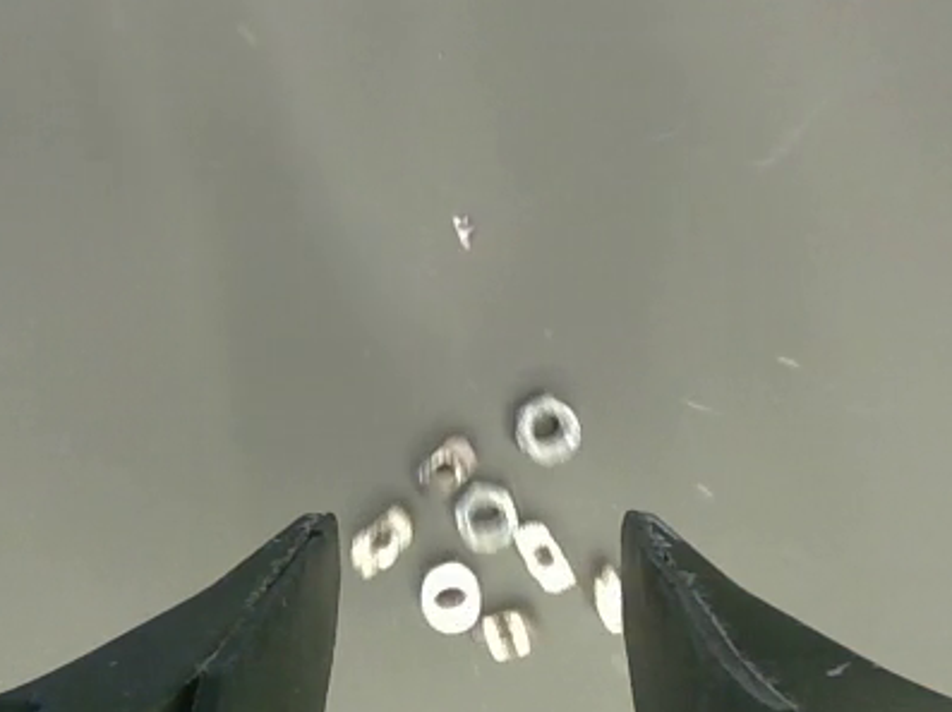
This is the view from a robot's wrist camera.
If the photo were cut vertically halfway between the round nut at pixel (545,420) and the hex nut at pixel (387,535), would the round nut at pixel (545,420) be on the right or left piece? Right.
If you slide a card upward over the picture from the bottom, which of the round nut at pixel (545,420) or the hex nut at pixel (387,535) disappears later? The round nut.
